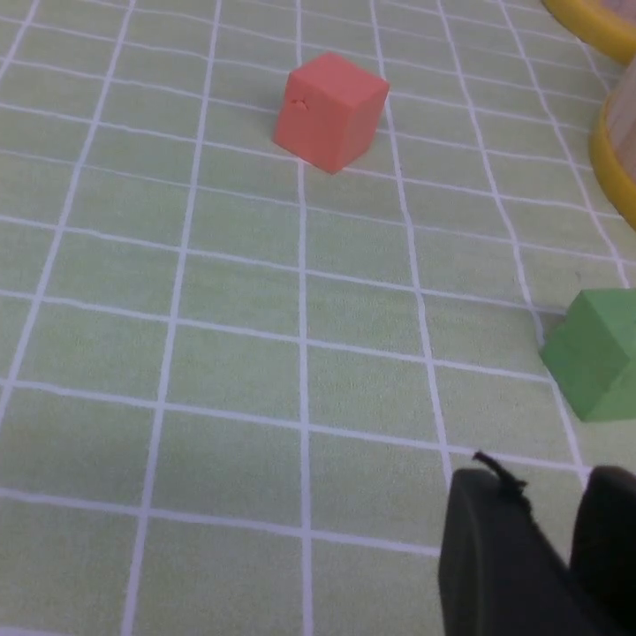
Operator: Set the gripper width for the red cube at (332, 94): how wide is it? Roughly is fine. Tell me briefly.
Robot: About 5 centimetres across.
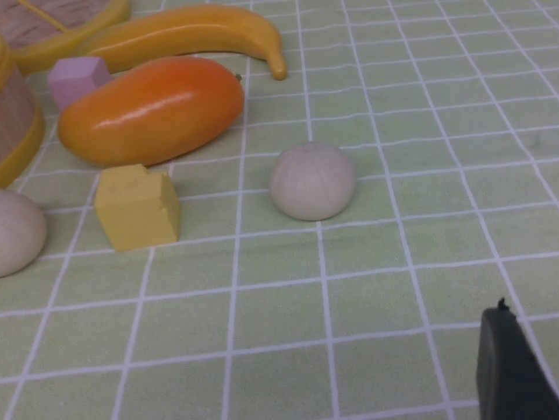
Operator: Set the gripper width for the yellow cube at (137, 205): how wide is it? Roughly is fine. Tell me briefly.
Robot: About 5 centimetres across.
